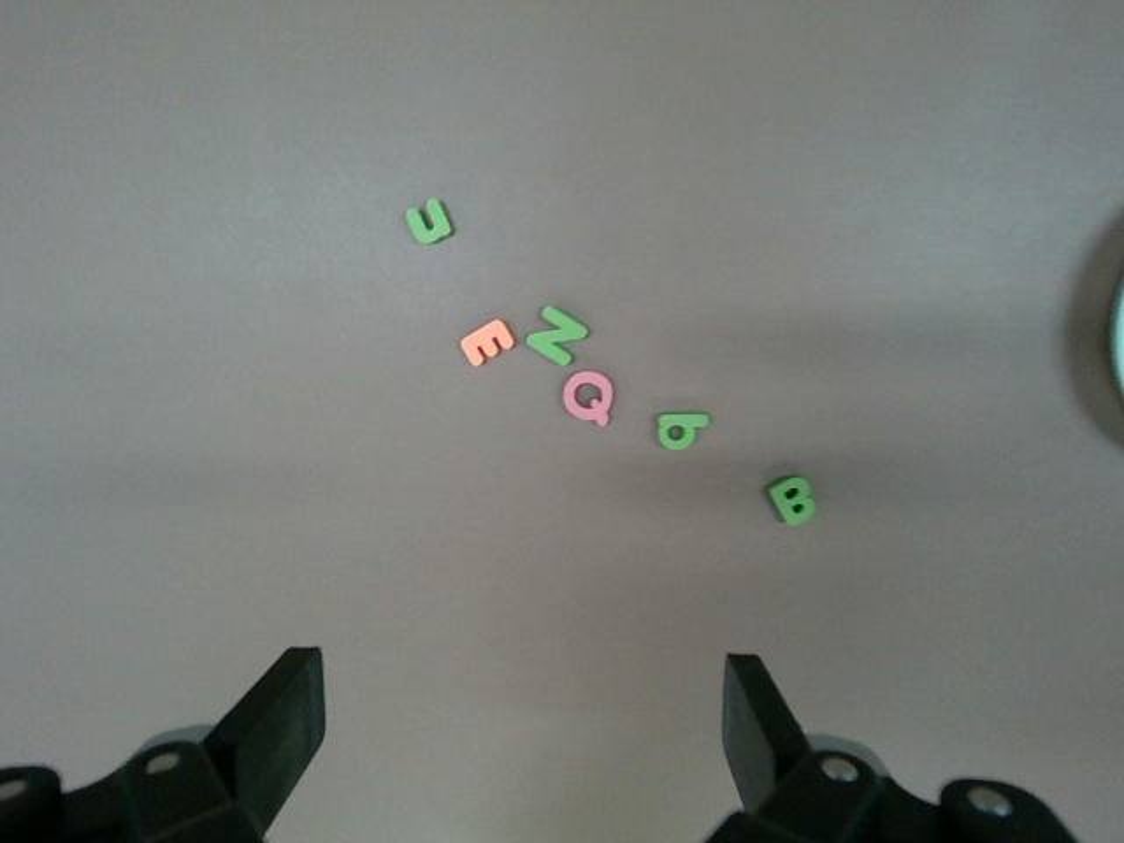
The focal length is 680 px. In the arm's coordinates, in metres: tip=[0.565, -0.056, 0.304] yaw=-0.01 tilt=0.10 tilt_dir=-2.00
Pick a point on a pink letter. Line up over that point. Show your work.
Pink letter: at (594, 411)
Going straight down, the gripper lands at: (571, 438)
Gap right in the picture: about 0.016 m
Gap up in the picture: about 0.019 m
Picture right, in the arm's axes = (cos(yaw), sin(yaw)) = (cos(-0.01), sin(-0.01)) = (1.000, -0.010)
Picture up, in the arm's axes = (-sin(yaw), cos(yaw)) = (0.010, 1.000)
Move = gap right * picture right + gap up * picture up = 0.016 * (1.000, -0.010) + 0.019 * (0.010, 1.000) = (0.016, 0.019) m
New position = tip + move = (0.565, -0.056) + (0.016, 0.019) = (0.581, -0.037) m
Length of the move = sqrt(0.016^2 + 0.019^2) = 0.025 m
Lined up before moving (within 0.02 m)? 0.025 >= 0.02, so no
